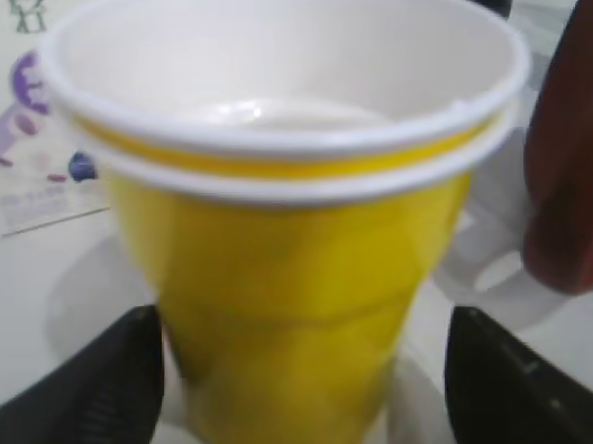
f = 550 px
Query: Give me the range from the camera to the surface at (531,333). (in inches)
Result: 5.7
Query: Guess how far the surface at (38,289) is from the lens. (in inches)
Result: 6.1
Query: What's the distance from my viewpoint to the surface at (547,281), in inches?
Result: 5.2
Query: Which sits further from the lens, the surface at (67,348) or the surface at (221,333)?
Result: surface at (67,348)
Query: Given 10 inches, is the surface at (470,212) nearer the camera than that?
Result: yes
